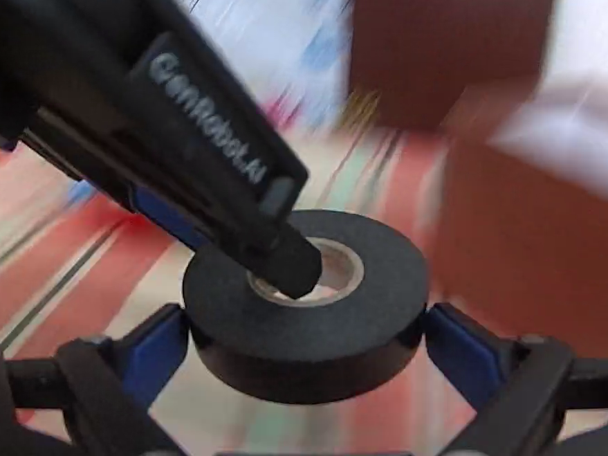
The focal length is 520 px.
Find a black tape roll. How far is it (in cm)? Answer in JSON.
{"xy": [279, 351], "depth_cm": 10.8}
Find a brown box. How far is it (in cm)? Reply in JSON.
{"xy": [602, 223], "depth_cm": 17.8}
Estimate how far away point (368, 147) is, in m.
0.512
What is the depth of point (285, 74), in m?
0.502
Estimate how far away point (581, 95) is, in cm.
33.0
